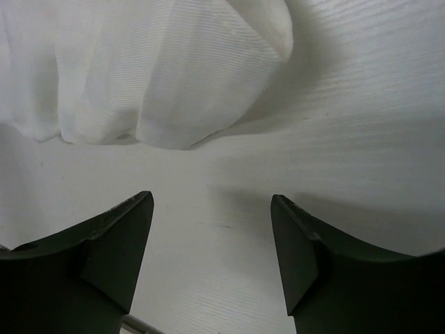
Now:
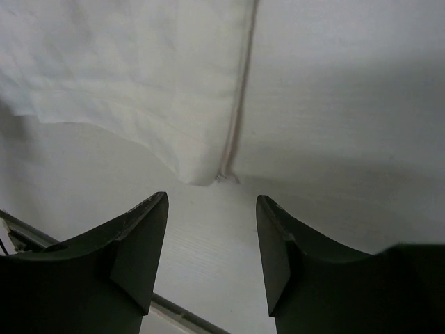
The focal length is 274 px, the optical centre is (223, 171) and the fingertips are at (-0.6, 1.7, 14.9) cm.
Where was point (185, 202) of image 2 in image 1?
[161, 206]
